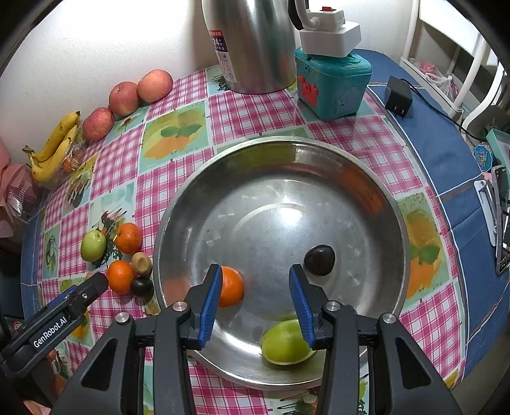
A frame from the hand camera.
Of the dark fruit at [319, 260] and the green fruit at [285, 343], the camera is closer to the green fruit.
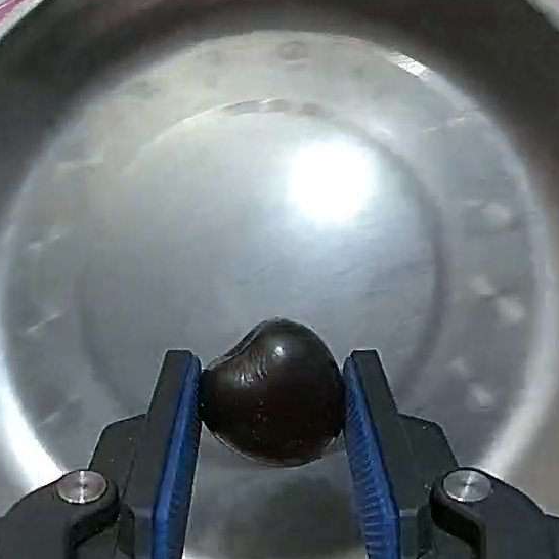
Of the dark fruit and the steel bowl, the camera is closer to the dark fruit.
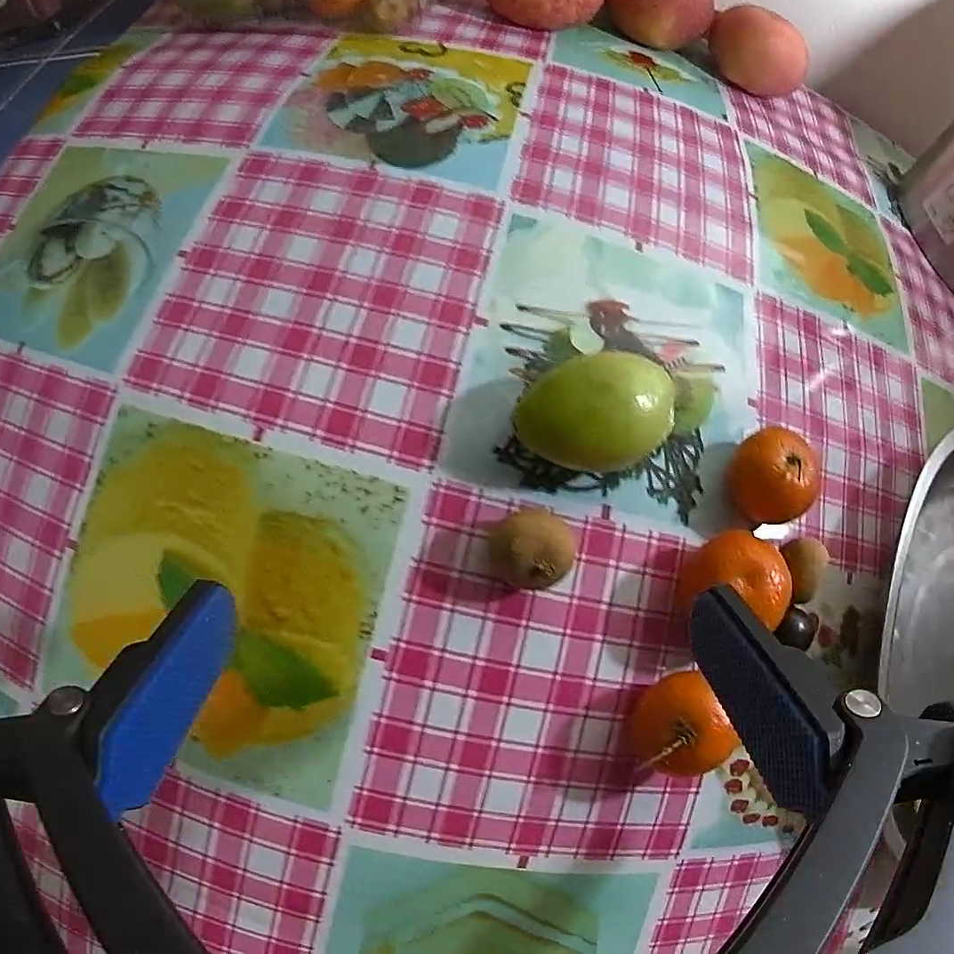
Of the checked tablecloth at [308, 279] and the kiwi, the camera is closer to the kiwi.
